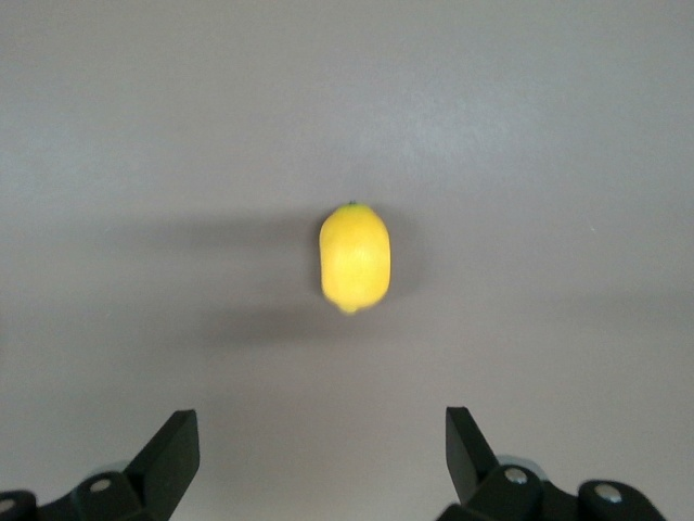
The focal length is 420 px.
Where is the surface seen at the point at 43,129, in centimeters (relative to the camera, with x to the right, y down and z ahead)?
(-26.4, -11.4, 35.9)

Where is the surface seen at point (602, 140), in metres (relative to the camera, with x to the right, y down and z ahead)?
(0.212, -0.102, 0.349)

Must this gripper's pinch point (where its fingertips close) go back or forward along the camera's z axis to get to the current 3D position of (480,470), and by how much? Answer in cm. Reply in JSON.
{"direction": "back", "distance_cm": 5.1}

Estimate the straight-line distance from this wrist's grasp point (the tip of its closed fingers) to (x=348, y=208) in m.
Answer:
0.200

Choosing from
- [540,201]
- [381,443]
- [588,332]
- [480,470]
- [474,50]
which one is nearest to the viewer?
[480,470]

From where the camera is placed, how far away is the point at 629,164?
35.3 centimetres

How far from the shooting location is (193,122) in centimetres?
35.5

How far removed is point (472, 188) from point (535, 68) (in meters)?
0.107

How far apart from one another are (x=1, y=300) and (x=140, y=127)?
21.5 centimetres

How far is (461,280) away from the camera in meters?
0.377

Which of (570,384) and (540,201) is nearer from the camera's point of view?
(540,201)

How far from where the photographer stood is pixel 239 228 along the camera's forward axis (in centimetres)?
37.3

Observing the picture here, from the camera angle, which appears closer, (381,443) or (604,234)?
(604,234)

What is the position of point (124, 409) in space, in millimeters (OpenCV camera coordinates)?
(-224, 146, 412)

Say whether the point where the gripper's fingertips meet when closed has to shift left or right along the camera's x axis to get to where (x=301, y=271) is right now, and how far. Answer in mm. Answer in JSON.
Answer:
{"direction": "left", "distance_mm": 32}

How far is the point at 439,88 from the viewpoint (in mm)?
344

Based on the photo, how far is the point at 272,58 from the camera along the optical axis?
1.125 feet

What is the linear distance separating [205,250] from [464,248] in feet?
0.759

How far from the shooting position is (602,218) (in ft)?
1.190

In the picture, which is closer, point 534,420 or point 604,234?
point 604,234

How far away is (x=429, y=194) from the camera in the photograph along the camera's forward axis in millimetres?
362

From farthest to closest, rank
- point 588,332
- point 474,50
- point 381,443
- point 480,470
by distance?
point 381,443
point 588,332
point 474,50
point 480,470

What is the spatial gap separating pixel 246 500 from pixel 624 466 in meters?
0.381

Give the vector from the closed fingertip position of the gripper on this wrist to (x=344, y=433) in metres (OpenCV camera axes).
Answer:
(0.005, 0.109, 0.248)

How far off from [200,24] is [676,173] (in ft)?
1.367

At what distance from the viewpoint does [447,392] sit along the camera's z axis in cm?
40.0

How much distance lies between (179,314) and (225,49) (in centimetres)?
23.5
